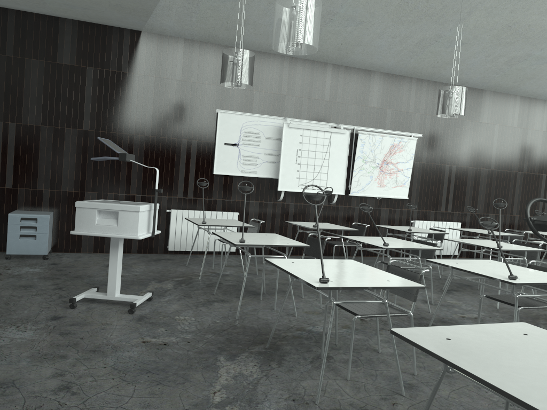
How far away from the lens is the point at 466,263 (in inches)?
150

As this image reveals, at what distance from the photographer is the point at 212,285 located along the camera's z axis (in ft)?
17.3

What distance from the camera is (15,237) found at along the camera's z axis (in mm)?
5967

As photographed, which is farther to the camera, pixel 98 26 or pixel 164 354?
pixel 98 26

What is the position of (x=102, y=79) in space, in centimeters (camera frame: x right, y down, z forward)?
(-243, -179, 674)

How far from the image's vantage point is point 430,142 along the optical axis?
8.70 metres

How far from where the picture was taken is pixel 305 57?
7748 mm

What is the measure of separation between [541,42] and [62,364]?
26.4 ft

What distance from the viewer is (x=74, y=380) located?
2688 mm

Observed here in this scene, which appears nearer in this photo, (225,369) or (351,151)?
(225,369)

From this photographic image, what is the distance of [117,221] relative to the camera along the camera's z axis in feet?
13.0

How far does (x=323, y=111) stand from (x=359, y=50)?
1105 mm

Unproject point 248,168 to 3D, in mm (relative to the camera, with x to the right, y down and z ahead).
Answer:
(-401, -570, 7495)

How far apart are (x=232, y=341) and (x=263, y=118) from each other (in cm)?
468

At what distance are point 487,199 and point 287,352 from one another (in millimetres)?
7247

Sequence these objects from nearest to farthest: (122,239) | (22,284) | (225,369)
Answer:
(225,369) → (122,239) → (22,284)

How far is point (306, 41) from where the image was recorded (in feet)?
11.7

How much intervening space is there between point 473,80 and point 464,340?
8.02 meters

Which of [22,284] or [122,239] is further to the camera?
[22,284]

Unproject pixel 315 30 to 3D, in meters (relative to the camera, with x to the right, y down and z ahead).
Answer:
(0.32, -1.34, 3.62)

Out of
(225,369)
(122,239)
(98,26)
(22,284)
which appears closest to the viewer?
(225,369)

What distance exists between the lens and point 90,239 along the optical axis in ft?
22.3

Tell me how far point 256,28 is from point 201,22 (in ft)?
2.62
